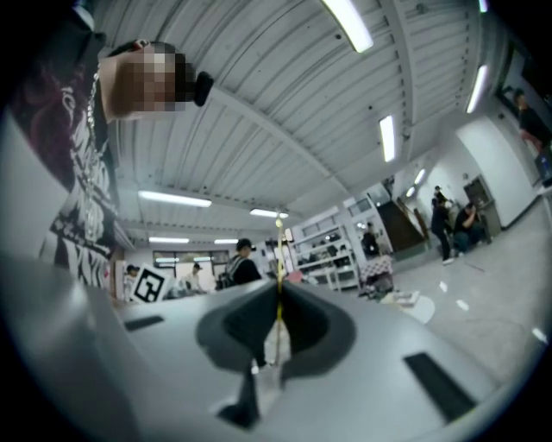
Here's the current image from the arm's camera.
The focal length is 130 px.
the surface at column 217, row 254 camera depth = 555.8 cm
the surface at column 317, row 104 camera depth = 132.9 cm
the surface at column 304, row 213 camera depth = 489.1 cm
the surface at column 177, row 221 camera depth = 313.3 cm
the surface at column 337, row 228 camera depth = 373.7 cm
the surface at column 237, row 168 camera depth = 211.8 cm
